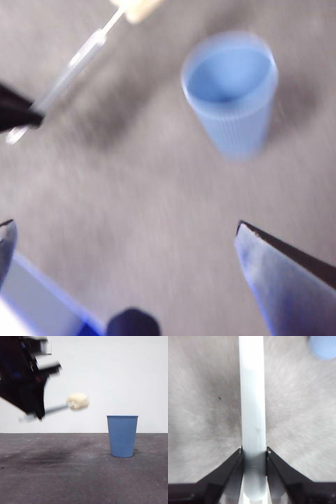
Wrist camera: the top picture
The move that takes the tool tip to the cup located at (231, 91), in its own frame, is 4.3 inches to the right, 1.1 inches up and 8.7 inches forward.
